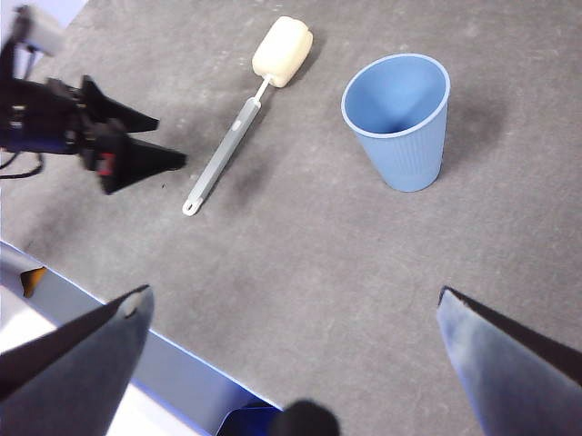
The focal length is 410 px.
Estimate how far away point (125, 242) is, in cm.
49.8
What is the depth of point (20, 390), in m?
0.074
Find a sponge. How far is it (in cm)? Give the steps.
Location: (285, 45)
Endpoints: (266, 76), (301, 21)
Apparent size = sqrt((301 - 266)**2 + (76 - 21)**2) = 65 px
Physical size ~ 8.0 cm
Depth = focal length * physical size / apparent size = 410 * 8.0 / 65 = 50.5 cm
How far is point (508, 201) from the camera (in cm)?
35.6
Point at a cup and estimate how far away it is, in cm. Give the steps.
Location: (395, 100)
Endpoints: (385, 181), (400, 54)
Apparent size = sqrt((400 - 385)**2 + (181 - 54)**2) = 128 px
Physical size ~ 10.8 cm
Depth = focal length * physical size / apparent size = 410 * 10.8 / 128 = 34.6 cm
